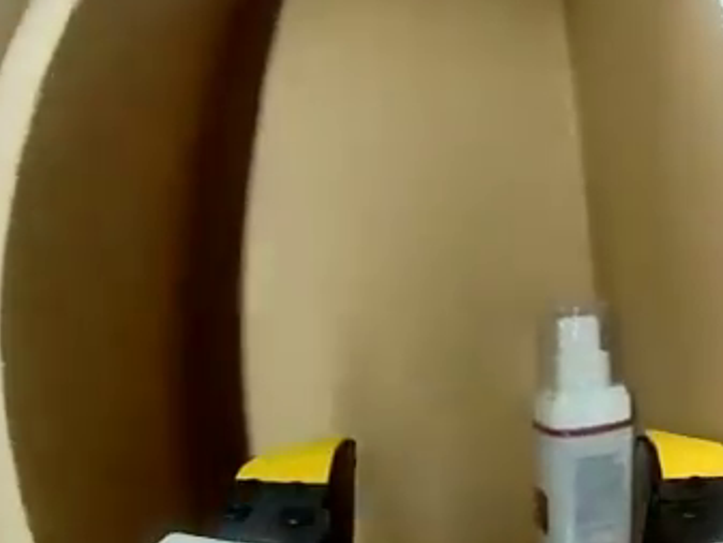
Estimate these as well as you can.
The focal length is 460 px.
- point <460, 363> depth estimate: 14.6 cm
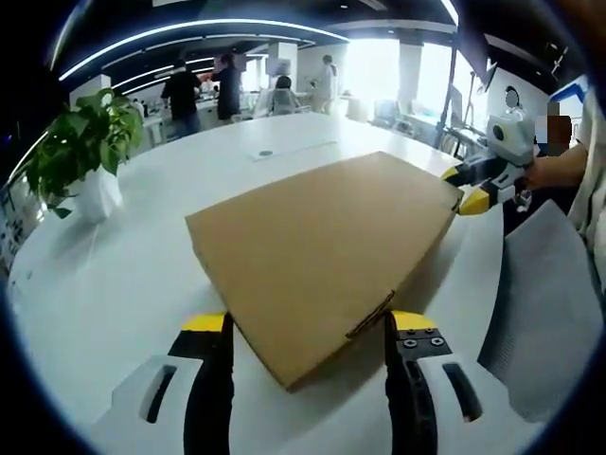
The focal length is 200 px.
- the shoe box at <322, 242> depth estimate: 13.5 cm
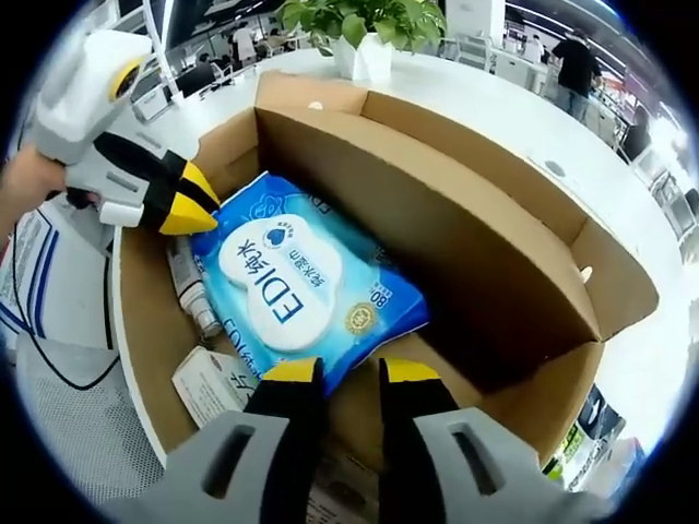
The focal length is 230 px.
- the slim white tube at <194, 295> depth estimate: 14.1 cm
